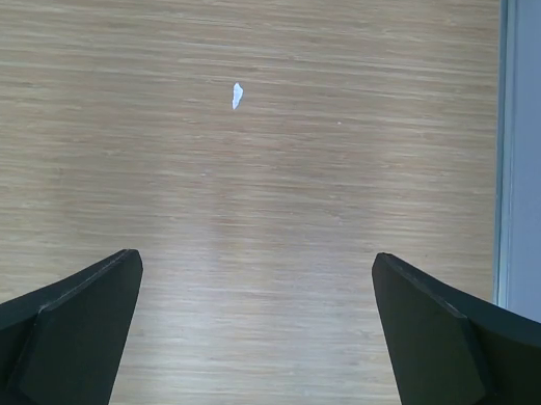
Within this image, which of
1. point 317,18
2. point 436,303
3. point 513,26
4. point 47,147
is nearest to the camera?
point 436,303

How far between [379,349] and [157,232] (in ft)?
0.902

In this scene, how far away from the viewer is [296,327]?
0.441m

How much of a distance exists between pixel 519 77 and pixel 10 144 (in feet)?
1.940

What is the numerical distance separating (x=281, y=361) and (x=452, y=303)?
0.376 metres

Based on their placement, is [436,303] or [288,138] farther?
[288,138]

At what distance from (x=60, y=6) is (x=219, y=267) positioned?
1.094 ft

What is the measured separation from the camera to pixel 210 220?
0.439m

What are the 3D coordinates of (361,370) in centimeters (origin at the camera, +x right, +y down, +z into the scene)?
(10.0, 18.4, 44.4)

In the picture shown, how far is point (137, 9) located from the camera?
44.5cm

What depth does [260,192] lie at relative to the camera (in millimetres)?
446

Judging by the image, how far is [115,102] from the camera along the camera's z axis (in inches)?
17.23

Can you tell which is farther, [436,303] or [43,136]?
[43,136]

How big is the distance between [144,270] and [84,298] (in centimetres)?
34.4

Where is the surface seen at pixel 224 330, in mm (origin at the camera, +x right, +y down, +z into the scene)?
(-49, 138, 434)

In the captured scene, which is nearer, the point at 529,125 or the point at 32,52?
the point at 32,52

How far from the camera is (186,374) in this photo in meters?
0.428

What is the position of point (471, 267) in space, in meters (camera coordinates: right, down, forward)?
(0.228, 0.073, 0.461)

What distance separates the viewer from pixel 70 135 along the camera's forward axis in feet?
1.415

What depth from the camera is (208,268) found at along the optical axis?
43.6cm

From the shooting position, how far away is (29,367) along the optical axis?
0.255 ft

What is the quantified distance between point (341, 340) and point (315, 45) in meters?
0.329

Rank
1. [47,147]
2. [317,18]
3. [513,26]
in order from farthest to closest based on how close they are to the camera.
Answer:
[513,26] > [317,18] > [47,147]
